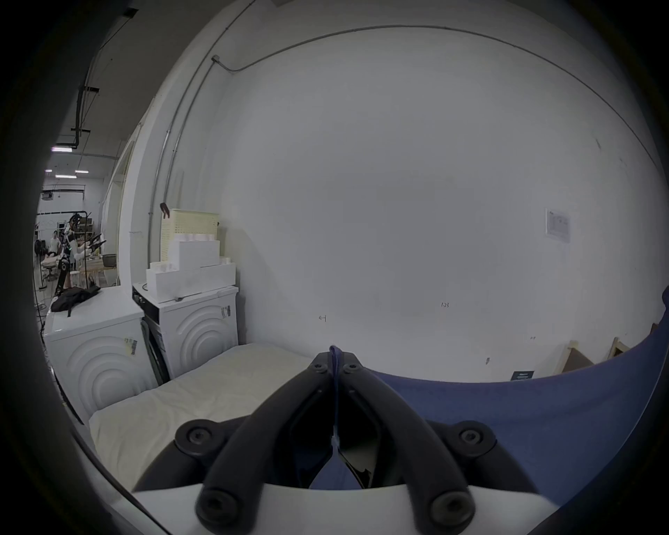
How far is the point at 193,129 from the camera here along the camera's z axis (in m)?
1.239

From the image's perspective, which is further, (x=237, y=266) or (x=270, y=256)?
(x=237, y=266)

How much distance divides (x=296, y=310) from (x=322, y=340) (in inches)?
9.57

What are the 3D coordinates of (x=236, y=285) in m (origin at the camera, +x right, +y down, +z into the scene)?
(-0.741, 0.132, 1.364)

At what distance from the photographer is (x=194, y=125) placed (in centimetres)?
123.0

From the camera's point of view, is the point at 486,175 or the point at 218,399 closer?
the point at 218,399

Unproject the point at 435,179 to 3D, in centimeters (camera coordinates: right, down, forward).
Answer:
(49.6, -43.8, 83.5)

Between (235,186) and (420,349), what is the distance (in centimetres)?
166.4

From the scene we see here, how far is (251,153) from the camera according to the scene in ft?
4.098

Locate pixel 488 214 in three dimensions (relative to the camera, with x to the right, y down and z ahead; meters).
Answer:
(0.749, -0.265, 0.751)

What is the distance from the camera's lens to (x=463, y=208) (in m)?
0.799

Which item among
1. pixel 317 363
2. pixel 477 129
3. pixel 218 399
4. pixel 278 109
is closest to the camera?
pixel 317 363

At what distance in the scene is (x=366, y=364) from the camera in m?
1.033

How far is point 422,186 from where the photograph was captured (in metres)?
0.862

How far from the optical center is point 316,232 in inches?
42.92

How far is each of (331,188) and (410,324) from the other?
32.97 inches

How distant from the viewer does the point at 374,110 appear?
0.901 m

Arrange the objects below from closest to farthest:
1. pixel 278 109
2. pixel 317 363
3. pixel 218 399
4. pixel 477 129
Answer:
1. pixel 317 363
2. pixel 218 399
3. pixel 477 129
4. pixel 278 109

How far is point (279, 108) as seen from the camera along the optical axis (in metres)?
1.137

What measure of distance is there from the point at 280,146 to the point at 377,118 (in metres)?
0.663

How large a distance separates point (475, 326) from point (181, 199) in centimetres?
236.9

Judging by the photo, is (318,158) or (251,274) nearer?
(318,158)

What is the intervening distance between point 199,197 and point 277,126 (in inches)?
39.79
